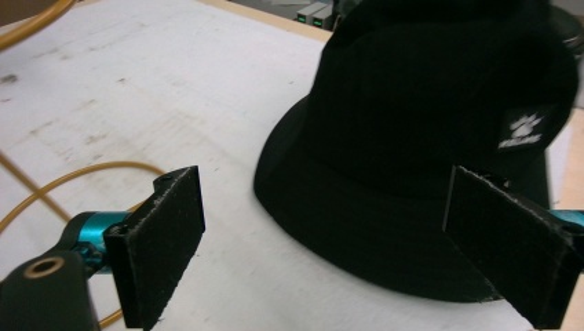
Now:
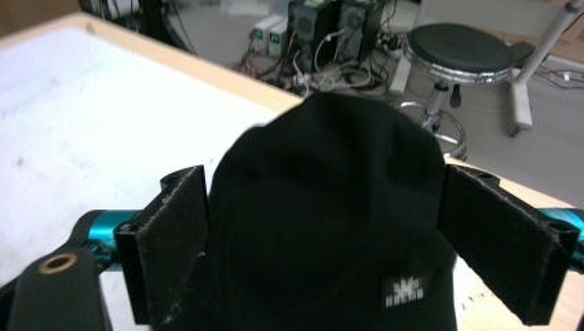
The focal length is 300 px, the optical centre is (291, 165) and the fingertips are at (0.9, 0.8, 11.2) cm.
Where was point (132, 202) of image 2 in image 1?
[223, 110]
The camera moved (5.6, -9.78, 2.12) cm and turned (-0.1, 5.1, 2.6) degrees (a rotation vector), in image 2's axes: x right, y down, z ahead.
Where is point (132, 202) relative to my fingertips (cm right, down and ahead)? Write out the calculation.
Match in image 1: (223, 110)
Lens distortion: small
With the camera's turn undone = (223, 110) rotated by (0.1, -5.1, -2.6) degrees = (192, 112)
Shift in y = 112 - 202 = -90 px
Pixels from centre = 112 - 165 = -53 px
Depth = (focal length * move down - pixels from centre * move ahead) / shift = (300 * (-9.78) - (-53) * 2.12) / (-90) = (-2934 - (-112.36)) / (-90) = -2821.64 / (-90) = 31.4 cm
Right of the camera = (x - centre x) * depth / focal length = (132 - 291) * 31.4 / 300 = -16.6 cm
Down from the camera = (y - centre y) * depth / focal length = (202 - 165) * 31.4 / 300 = 3.9 cm
From the fingertips = (right, down, depth) - fingertips = (-16.6, 3.9, 31.4) - (0.9, 0.8, 11.2) = (-17.5, 3.1, 20.2) cm
Between the fingers? no
